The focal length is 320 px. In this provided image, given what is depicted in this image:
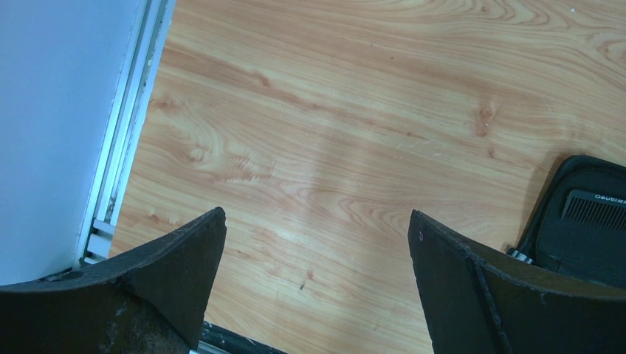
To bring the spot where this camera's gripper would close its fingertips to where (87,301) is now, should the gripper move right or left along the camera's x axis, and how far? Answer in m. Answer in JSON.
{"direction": "left", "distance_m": 0.042}

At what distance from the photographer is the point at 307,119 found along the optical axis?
31.1 cm

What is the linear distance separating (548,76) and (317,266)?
275mm

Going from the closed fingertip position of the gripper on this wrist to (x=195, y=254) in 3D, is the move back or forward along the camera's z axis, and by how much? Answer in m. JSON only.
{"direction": "back", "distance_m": 0.037}

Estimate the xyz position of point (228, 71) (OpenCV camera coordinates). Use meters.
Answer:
(-0.090, -0.108, 0.318)

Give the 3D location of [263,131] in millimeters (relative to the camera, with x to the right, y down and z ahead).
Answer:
(-54, -48, 317)

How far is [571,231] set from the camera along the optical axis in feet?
0.91

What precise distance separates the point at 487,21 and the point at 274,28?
197 mm

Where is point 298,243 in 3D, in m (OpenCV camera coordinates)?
(-0.020, 0.063, 0.319)

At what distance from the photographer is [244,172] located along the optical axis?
0.32 meters

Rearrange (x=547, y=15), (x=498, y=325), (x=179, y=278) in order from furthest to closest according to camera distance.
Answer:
(x=547, y=15), (x=179, y=278), (x=498, y=325)

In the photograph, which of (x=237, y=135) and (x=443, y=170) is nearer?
(x=443, y=170)

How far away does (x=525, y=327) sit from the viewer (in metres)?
0.07

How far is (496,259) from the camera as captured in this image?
9.0 cm

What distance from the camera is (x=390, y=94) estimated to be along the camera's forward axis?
300mm

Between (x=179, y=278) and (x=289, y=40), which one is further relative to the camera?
(x=289, y=40)

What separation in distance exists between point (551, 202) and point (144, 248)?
309mm

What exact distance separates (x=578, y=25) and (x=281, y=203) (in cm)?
31.1

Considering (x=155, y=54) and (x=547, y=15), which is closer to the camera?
(x=547, y=15)

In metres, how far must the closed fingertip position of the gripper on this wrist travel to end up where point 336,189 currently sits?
0.16

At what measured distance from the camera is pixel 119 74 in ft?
1.20

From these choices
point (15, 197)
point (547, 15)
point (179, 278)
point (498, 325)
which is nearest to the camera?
point (498, 325)

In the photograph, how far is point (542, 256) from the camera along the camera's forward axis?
28.2 cm

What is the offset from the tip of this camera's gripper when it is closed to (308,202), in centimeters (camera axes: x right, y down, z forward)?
(-0.9, 0.5, 16.6)

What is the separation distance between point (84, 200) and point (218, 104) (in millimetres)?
215

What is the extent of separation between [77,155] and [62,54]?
108 millimetres

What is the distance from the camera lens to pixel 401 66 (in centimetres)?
29.7
